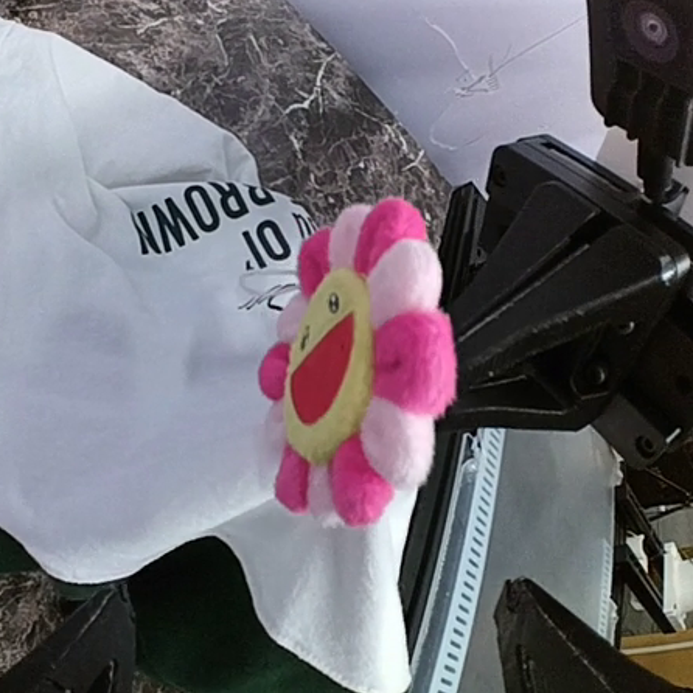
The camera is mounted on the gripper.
| the pink petal at (406,275) lateral side relative to the gripper | right |
| gripper approach offset of the pink petal at (406,275) (centimeters) | 2.1 |
| the pink petal at (406,275) above/below tool axis (wrist cam) (centimeters; positive means down) | -6.1 |
